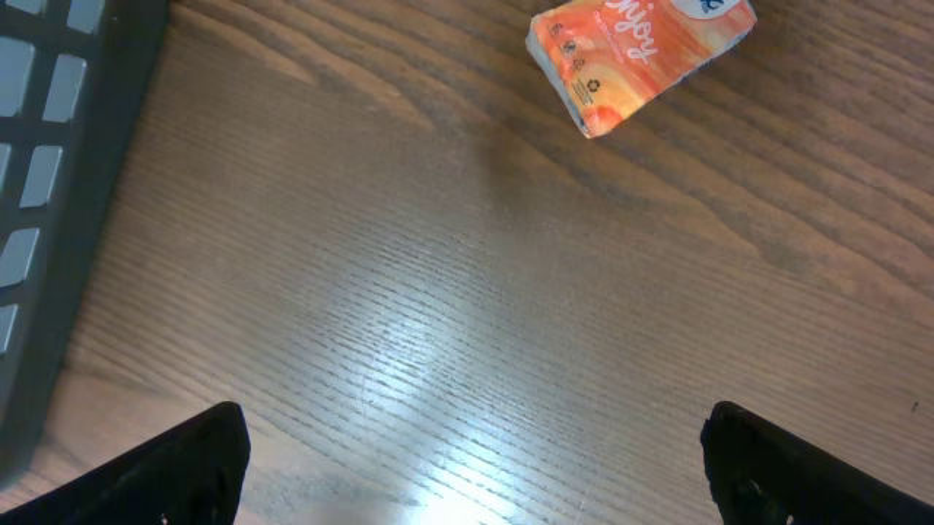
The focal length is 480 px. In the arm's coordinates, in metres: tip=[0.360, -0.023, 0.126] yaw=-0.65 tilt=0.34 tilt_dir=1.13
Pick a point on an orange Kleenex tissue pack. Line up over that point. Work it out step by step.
Orange Kleenex tissue pack: pixel (615, 48)
Where the gripper would land: (489, 298)
Error right in the picture ≈ 0.047 m
Error up in the picture ≈ 0.104 m
Picture right, in the arm's axes = (cos(yaw), sin(yaw)) = (cos(-0.65), sin(-0.65)) = (0.796, -0.605)
Picture up, in the arm's axes = (-sin(yaw), cos(yaw)) = (0.605, 0.796)
Move = error right · picture right + error up · picture up = 0.047 · (0.796, -0.605) + 0.104 · (0.605, 0.796) = (0.100, 0.054) m
Goal = tip + move = (0.360, -0.023) + (0.100, 0.054) = (0.460, 0.031) m
Distance to move = √(0.100² + 0.054²) = 0.114 m
Lined up before moving (within 0.02 m)? 0.114 ≥ 0.02, so no
